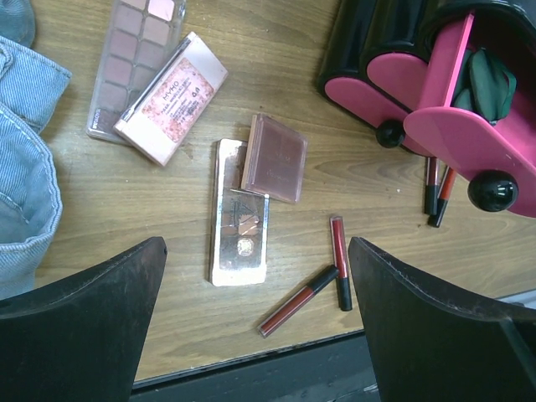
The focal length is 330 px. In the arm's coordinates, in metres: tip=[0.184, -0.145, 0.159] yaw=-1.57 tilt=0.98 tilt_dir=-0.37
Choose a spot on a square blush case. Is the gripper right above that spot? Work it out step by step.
Square blush case: at (275, 158)
Going straight down, the gripper lands at: (179, 229)
Gap right in the image ~ 0.081 m
Gap up in the image ~ 0.063 m
Image right, in the arm's axes = (cos(yaw), sin(yaw)) = (cos(-1.57), sin(-1.57)) = (0.001, -1.000)
Image up, in the arm's axes = (-sin(yaw), cos(yaw)) = (1.000, 0.001)
Move = gap right * image right + gap up * image up = 0.081 * (0.001, -1.000) + 0.063 * (1.000, 0.001) = (0.063, -0.081) m
New position = tip + move = (0.184, -0.145) + (0.063, -0.081) = (0.247, -0.226) m
Distance to move = sqrt(0.063**2 + (-0.081)**2) = 0.103 m
Lined up (within 0.02 m)? 0.103 >= 0.02, so no
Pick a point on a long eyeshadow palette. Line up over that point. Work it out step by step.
Long eyeshadow palette: at (240, 213)
Going straight down, the gripper lands at: (179, 229)
Gap right in the image ~ 0.052 m
Gap up in the image ~ 0.013 m
Image right, in the arm's axes = (cos(yaw), sin(yaw)) = (cos(-1.57), sin(-1.57)) = (0.001, -1.000)
Image up, in the arm's axes = (-sin(yaw), cos(yaw)) = (1.000, 0.001)
Move = gap right * image right + gap up * image up = 0.052 * (0.001, -1.000) + 0.013 * (1.000, 0.001) = (0.013, -0.052) m
New position = tip + move = (0.184, -0.145) + (0.013, -0.052) = (0.197, -0.197) m
Distance to move = sqrt(0.013**2 + (-0.052)**2) = 0.054 m
Lined up already (within 0.02 m)? 0.054 >= 0.02, so no
